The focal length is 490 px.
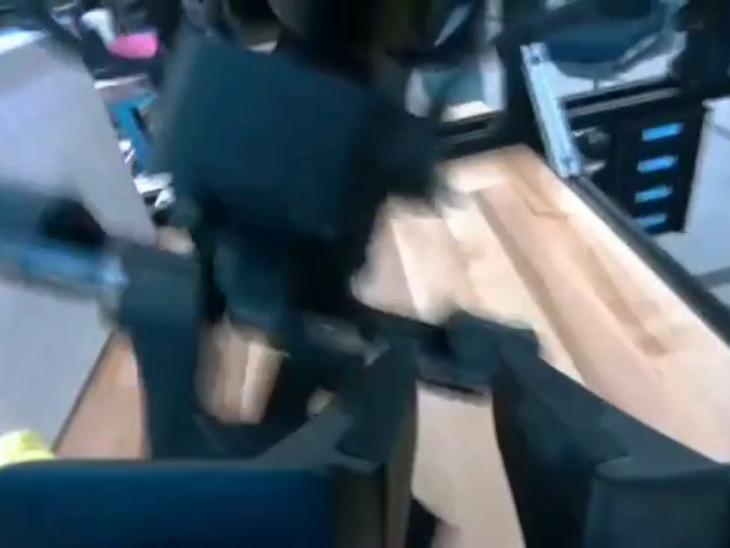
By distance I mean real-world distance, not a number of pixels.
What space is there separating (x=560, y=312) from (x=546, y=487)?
0.977ft

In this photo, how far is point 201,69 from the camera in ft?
0.353

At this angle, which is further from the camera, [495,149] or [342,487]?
[495,149]

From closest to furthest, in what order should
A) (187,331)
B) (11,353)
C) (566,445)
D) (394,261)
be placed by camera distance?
1. (566,445)
2. (187,331)
3. (11,353)
4. (394,261)

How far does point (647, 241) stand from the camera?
0.387m

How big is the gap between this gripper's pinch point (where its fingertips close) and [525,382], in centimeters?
2.7

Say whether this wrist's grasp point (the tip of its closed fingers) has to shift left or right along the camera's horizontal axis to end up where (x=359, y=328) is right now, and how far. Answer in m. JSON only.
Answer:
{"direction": "left", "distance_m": 0.022}

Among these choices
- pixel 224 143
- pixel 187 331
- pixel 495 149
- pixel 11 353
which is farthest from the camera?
pixel 495 149

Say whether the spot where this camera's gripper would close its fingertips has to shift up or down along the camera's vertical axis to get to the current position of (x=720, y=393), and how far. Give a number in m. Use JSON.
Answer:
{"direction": "down", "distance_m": 0.049}

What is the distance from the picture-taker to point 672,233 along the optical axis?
2.181 ft

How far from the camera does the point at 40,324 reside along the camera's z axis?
1.218 feet

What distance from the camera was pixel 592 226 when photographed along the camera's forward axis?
425 millimetres

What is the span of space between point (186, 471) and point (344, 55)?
0.436 feet

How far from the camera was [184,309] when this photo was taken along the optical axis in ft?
0.441

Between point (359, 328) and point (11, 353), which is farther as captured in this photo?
point (11, 353)

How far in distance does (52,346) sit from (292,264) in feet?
1.060

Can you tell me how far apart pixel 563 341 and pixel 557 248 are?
0.113 meters

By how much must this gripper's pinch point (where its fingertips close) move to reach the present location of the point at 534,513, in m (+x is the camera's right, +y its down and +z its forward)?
(0.007, 0.019, -0.030)

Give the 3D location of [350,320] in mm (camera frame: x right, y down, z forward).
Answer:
(-4, 14, 148)

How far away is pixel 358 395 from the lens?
3.03 inches

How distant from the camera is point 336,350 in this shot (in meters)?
0.140

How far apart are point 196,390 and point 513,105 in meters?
0.535

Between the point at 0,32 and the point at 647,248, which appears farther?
the point at 0,32

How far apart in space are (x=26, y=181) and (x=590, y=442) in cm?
44.2

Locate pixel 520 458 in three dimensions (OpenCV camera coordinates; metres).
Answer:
(0.027, 0.032, 0.083)

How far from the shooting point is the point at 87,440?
35.4 cm

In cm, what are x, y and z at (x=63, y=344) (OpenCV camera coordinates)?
(-22.6, 5.3, 39.2)
